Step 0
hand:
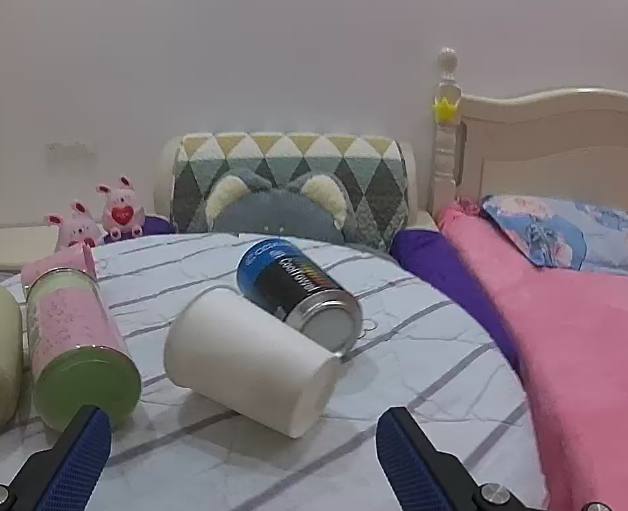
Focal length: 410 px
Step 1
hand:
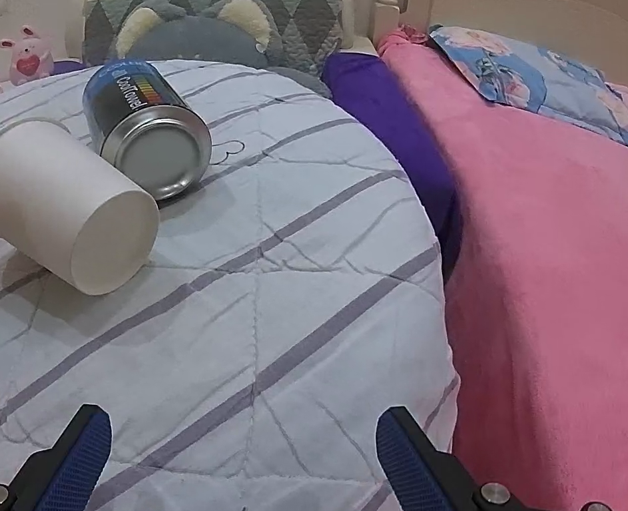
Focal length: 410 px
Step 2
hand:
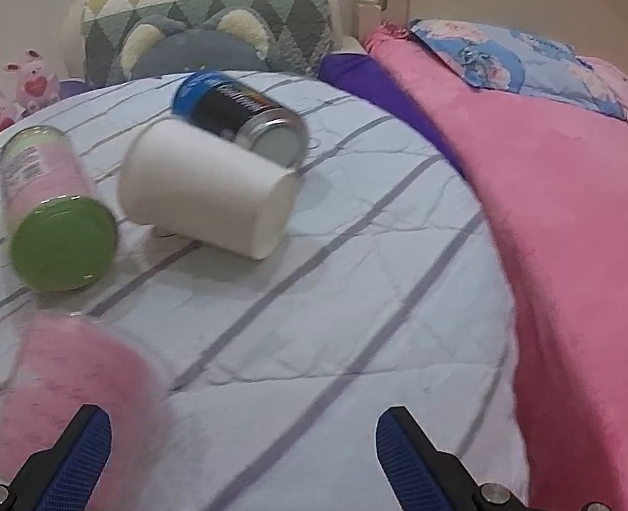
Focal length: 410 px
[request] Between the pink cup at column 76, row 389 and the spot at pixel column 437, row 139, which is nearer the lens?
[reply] The pink cup at column 76, row 389.
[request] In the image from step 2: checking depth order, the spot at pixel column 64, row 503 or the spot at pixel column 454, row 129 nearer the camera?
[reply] The spot at pixel column 64, row 503.
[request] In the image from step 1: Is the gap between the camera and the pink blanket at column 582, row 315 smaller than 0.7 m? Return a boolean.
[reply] True
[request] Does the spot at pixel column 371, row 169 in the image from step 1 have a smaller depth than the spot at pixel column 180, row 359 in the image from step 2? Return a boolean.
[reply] False
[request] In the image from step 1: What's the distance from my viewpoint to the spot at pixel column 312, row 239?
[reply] 0.213 m.
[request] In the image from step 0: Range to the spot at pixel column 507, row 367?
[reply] 0.298 m.
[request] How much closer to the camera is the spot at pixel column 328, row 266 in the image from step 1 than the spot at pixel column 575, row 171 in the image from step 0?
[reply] 0.991 m.
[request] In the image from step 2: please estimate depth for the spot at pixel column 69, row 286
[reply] 0.210 m.
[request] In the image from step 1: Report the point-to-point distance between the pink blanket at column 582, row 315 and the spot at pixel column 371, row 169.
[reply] 0.344 m.
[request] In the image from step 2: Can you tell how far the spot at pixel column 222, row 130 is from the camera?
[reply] 0.260 m.
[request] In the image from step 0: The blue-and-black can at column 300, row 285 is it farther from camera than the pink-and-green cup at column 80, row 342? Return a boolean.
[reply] True
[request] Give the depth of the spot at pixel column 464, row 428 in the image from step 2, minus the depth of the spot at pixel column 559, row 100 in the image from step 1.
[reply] -0.676 m.
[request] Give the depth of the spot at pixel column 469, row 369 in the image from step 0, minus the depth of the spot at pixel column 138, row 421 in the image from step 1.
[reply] 0.156 m.
